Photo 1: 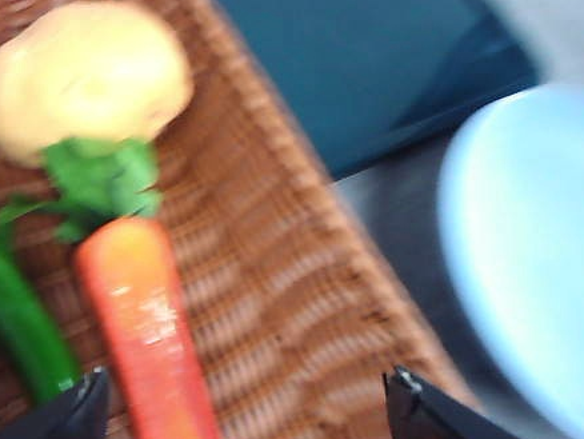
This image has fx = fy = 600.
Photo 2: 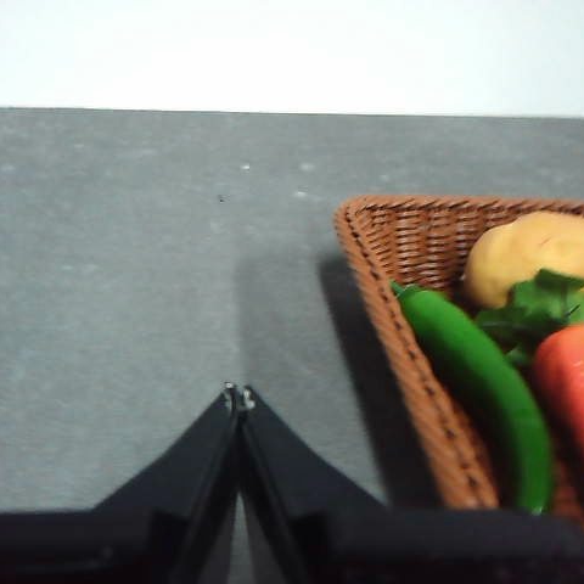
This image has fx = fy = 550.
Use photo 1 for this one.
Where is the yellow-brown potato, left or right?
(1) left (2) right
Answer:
(1) left
